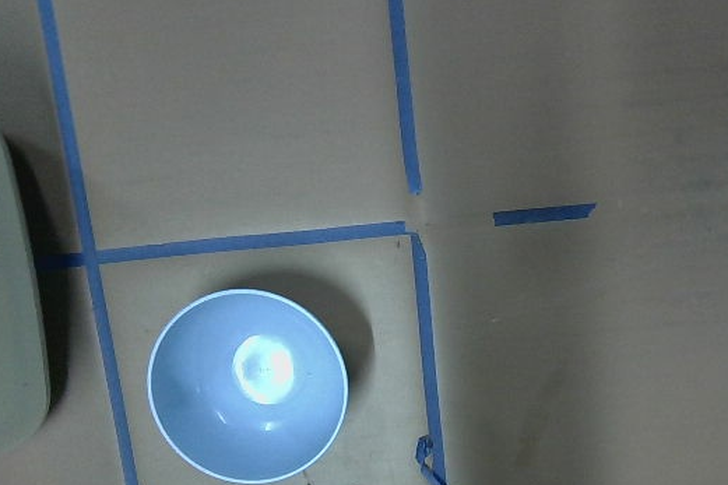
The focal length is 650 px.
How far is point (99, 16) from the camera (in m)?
0.446
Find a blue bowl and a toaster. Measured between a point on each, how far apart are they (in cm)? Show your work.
Blue bowl: at (263, 366), depth ≈ 49.0 cm
Toaster: at (9, 297), depth ≈ 45.4 cm
Gap across the image ≈ 17.8 cm
Depth gap = 49.0 - 45.4 = 3.6 cm
Straight-line distance = √(gap across the image² + depth gap²) = √(17.8² + 3.6²) = 18.2 cm
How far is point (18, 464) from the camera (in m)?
0.508
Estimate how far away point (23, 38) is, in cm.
44.9
